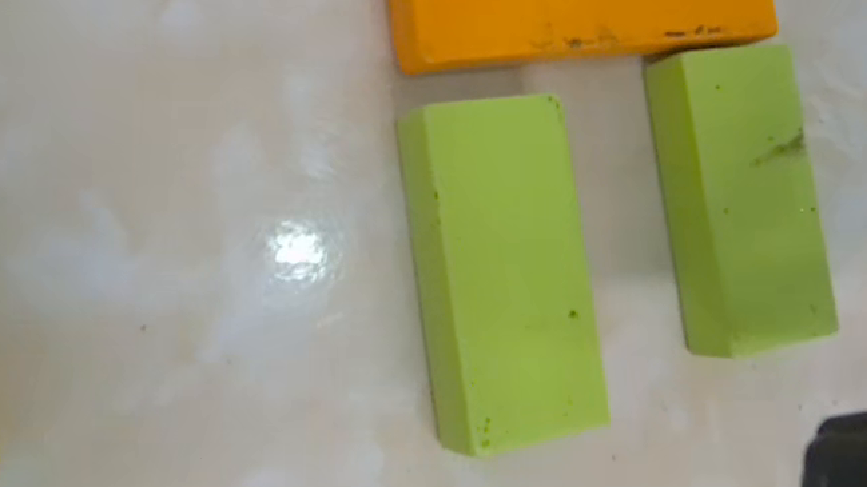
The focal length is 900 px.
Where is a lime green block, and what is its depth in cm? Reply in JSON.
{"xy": [482, 156], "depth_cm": 16.6}
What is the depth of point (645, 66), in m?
0.199
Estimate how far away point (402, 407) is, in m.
0.169
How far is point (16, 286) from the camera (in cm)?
14.8
